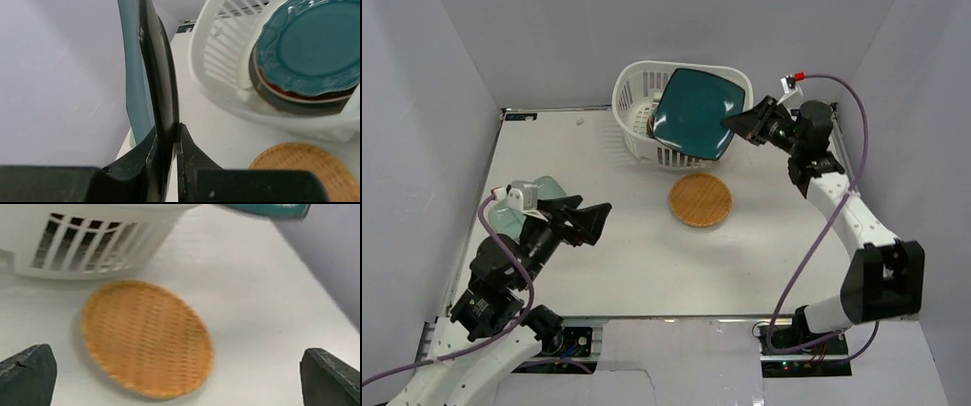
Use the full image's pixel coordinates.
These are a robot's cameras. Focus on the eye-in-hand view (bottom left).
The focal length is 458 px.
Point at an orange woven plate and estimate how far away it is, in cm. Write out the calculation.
Pixel: (148, 337)
Edge pixels: (88, 300), (206, 379)
Span in pixels = √((206 - 88)² + (379 - 300)²) = 142 px
Real span ≈ 17.6 cm
Depth = focal length × real span / span in pixels = 458 × 17.6 / 142 = 56.8 cm
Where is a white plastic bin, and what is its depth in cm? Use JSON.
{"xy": [5, 220], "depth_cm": 48.1}
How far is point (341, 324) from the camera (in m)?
0.84
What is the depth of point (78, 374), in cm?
51.8
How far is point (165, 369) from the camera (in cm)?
56.4
